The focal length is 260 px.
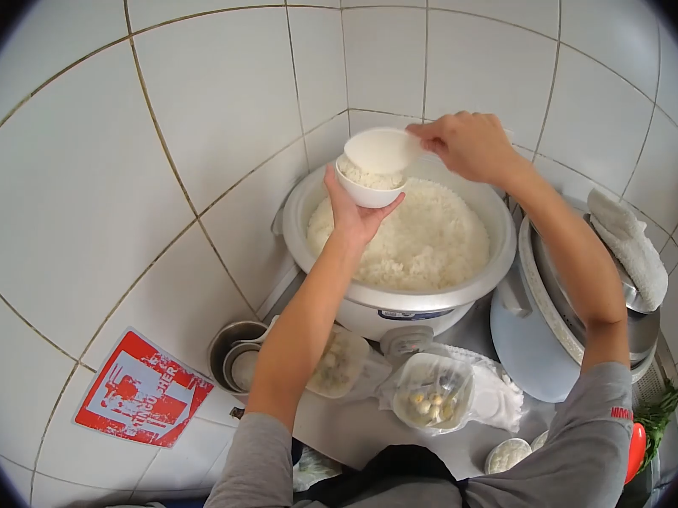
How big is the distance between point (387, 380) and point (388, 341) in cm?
8.4

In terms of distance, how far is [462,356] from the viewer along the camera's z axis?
1.702 ft

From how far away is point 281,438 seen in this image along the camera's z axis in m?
0.190

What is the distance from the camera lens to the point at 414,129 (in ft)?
0.862

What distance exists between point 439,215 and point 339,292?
0.360 meters

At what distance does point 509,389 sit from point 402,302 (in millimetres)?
397

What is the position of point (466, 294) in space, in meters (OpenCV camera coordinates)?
(0.185, 0.059, 0.344)

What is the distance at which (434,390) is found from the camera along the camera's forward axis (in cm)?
43.6

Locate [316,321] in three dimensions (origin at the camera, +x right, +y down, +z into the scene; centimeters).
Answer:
(-2.6, 7.7, 29.1)

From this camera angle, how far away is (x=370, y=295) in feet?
1.156

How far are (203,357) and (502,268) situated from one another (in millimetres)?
597

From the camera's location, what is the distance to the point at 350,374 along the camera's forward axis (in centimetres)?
47.8

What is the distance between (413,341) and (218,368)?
390mm

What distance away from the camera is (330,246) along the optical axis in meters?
0.335

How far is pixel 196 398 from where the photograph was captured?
46.1 cm

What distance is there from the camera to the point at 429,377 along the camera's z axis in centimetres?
45.7

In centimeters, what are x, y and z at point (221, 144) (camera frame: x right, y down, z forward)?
(-21.8, -20.5, 41.8)
